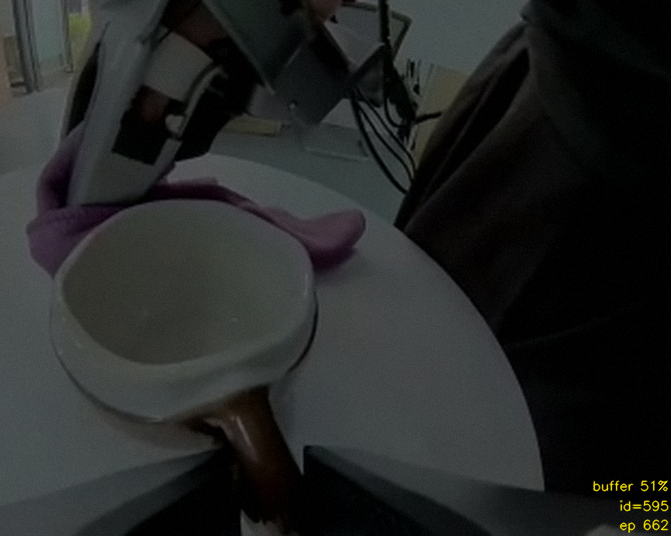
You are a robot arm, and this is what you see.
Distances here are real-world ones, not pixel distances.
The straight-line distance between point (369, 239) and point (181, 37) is 21.5 cm.
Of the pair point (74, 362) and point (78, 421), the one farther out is point (78, 421).
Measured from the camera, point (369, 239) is 28.5 cm away.
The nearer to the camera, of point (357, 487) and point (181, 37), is point (357, 487).
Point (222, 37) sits 10.3 cm from the camera.
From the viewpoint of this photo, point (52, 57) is 233.6 cm away.
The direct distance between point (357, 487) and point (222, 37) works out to 14.9 cm.
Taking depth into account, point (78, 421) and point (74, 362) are 6.4 cm apart.
